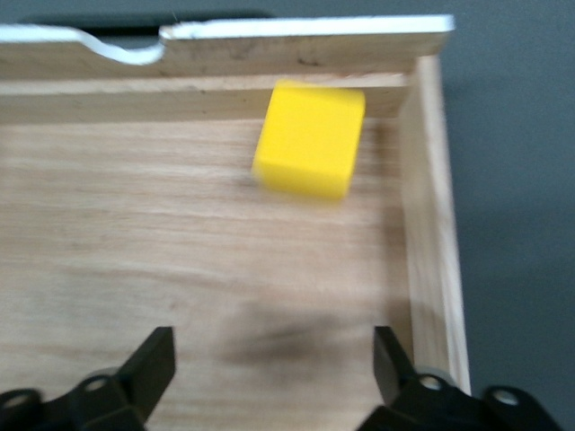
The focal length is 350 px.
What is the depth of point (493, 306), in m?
0.226
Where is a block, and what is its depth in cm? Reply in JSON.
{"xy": [306, 152], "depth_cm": 18.1}
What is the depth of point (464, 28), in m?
0.237
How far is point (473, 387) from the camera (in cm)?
21.7
